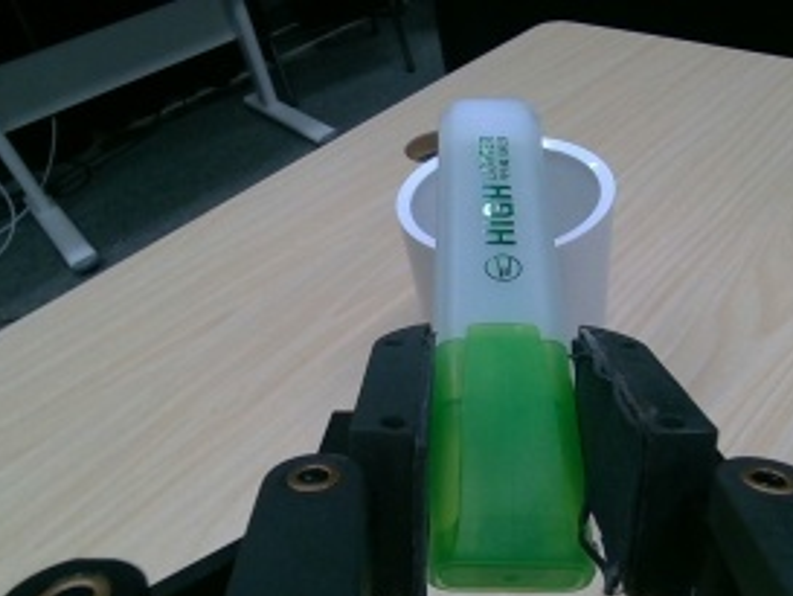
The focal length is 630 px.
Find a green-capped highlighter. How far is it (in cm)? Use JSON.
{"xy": [506, 486], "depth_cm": 8.8}
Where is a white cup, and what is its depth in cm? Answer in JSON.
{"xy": [579, 175], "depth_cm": 26.4}
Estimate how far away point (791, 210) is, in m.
0.373
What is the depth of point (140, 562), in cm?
26.5
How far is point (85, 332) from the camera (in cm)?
38.1
